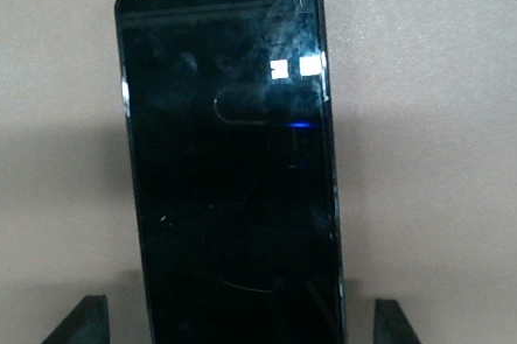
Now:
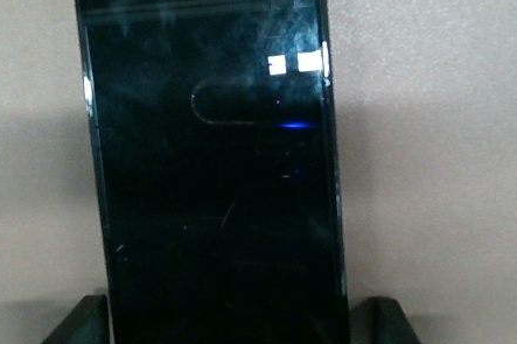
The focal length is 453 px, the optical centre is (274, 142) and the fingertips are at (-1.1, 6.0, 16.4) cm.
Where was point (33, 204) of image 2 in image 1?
[76, 200]
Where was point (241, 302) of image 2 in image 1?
[254, 281]
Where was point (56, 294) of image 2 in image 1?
[95, 277]
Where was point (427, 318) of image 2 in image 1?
[409, 298]
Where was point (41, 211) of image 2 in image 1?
[83, 206]
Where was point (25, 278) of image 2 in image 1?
[68, 263]
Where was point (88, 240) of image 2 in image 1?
[121, 231]
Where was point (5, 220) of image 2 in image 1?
[52, 214]
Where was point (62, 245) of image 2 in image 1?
[100, 235]
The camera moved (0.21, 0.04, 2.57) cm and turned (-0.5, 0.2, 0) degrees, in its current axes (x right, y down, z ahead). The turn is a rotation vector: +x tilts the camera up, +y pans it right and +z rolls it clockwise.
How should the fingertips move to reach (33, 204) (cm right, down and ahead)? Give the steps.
Match in image 1: (76, 200)
Lens distortion: small
Without the rotation = (76, 200) rotated by (0.5, -0.2, 0) degrees = (74, 196)
Shift in x = 74 - 33 = 41 px
Pixels from centre = 74 - 274 = -200 px
Depth = (focal length * move right - pixels from centre * move ahead) / shift = (453 * 0.21 - (-200) * 2.57) / 41 = (95.13 - (-514)) / 41 = 609.13 / 41 = 14.9 cm
Right of the camera = (x - centre x) * depth / focal length = (33 - 274) * 14.9 / 453 = -7.9 cm
Down from the camera = (y - centre y) * depth / focal length = (204 - 142) * 14.9 / 453 = 2.0 cm
From the fingertips = (right, down, depth) - fingertips = (-7.9, 2.0, 14.9) - (-1.1, 6.0, 16.4) = (-6.8, -4.0, -1.5) cm
Would the fingertips close on that exact spot? no
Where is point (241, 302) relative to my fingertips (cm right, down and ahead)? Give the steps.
Match in image 1: (254, 281)
Lens distortion: small
Without the rotation = (254, 281) rotated by (0.5, -0.2, 0) degrees = (252, 277)
Shift in y = 277 - 302 = -25 px
Pixels from centre = 277 - 142 = 135 px
Depth = (focal length * move down - pixels from centre * move ahead) / shift = (453 * 0.04 - 135 * 2.57) / (-25) = (18.12 - 346.95) / (-25) = -328.83 / (-25) = 13.2 cm
Right of the camera = (x - centre x) * depth / focal length = (241 - 274) * 13.2 / 453 = -1.0 cm
Down from the camera = (y - centre y) * depth / focal length = (302 - 142) * 13.2 / 453 = 4.7 cm
From the fingertips = (right, down, depth) - fingertips = (-1.0, 4.7, 13.2) - (-1.1, 6.0, 16.4) = (0.1, -1.3, -3.2) cm
Would the fingertips close on that exact spot? maybe
